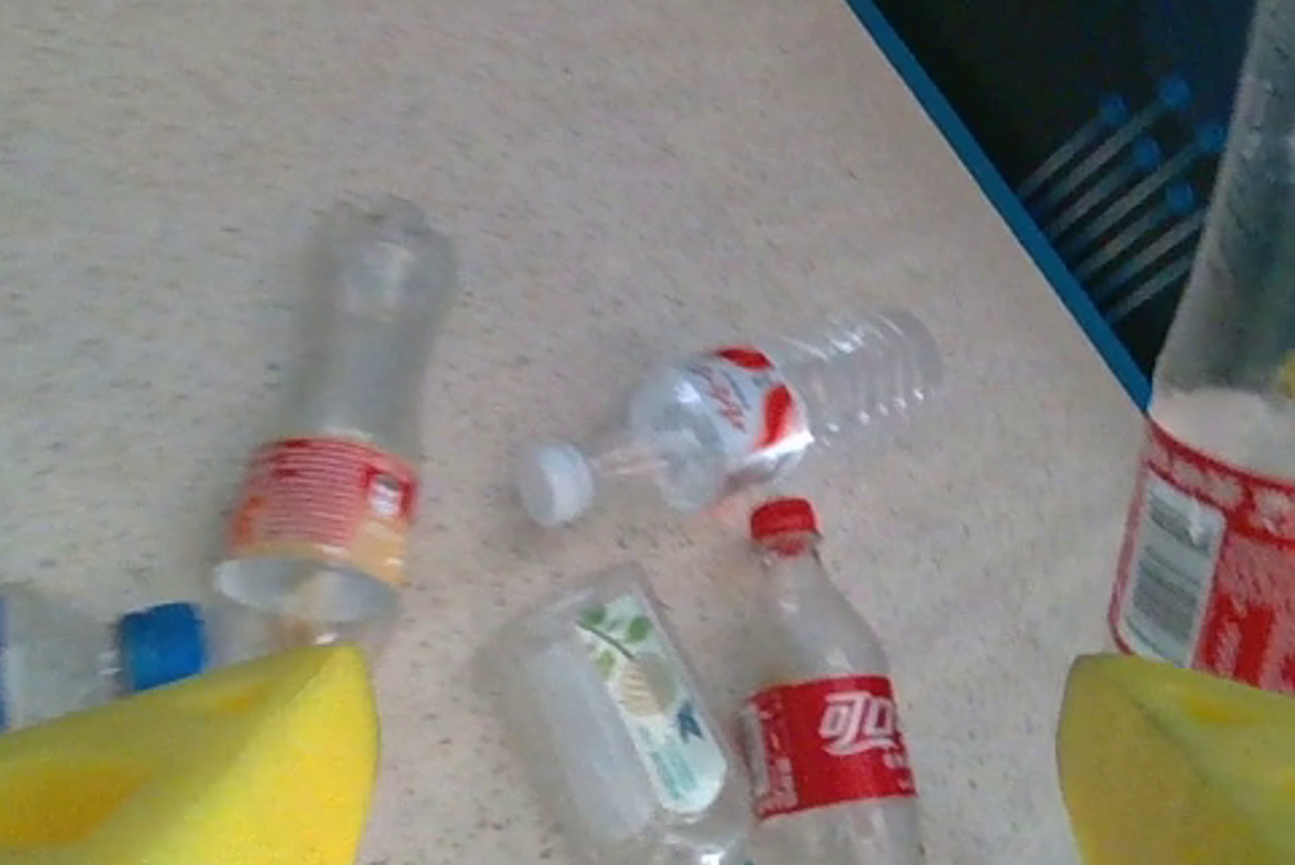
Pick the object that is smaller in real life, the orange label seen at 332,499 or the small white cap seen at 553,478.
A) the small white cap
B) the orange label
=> A
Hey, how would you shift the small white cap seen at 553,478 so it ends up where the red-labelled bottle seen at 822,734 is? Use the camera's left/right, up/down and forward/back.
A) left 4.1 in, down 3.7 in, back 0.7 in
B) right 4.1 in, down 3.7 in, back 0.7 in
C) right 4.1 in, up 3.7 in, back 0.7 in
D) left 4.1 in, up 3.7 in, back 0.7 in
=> B
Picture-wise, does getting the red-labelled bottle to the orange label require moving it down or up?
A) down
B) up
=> B
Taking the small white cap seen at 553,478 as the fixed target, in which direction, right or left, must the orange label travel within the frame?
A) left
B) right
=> B
